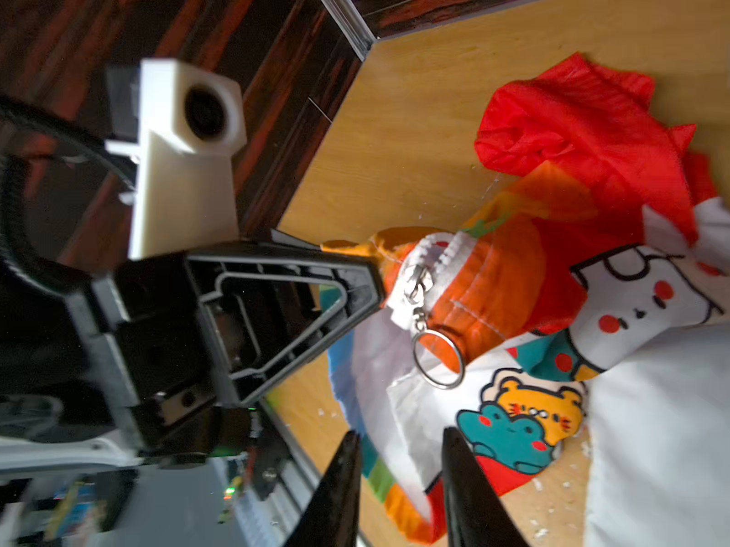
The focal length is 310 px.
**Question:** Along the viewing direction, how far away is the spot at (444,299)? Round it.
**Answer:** The spot at (444,299) sits about 10 centimeters away.

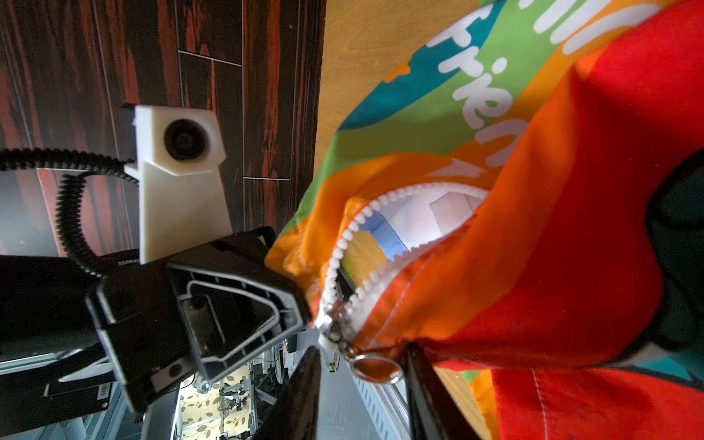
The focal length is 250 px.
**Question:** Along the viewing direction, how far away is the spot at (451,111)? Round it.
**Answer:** The spot at (451,111) sits about 15 centimeters away.

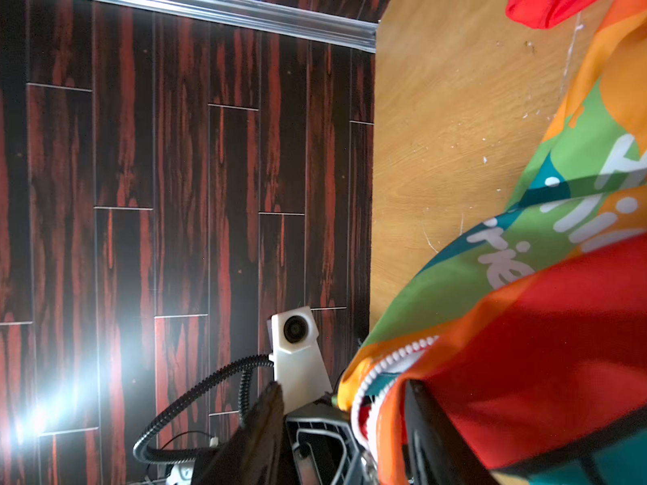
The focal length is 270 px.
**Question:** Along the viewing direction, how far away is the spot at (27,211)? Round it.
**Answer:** The spot at (27,211) sits about 60 centimeters away.

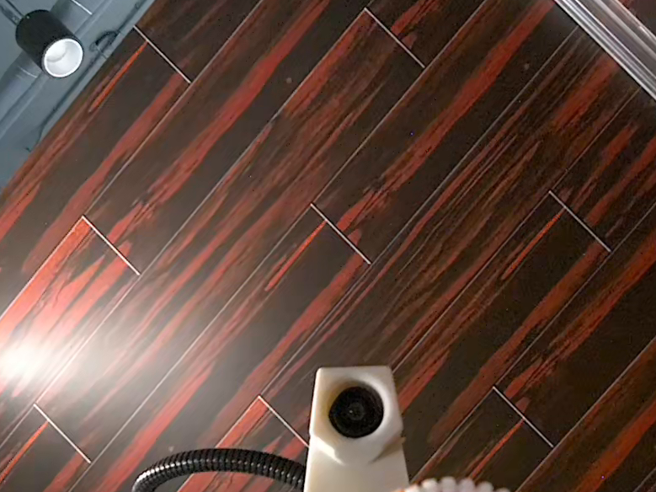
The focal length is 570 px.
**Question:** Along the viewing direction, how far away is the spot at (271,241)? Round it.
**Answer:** The spot at (271,241) sits about 79 centimeters away.

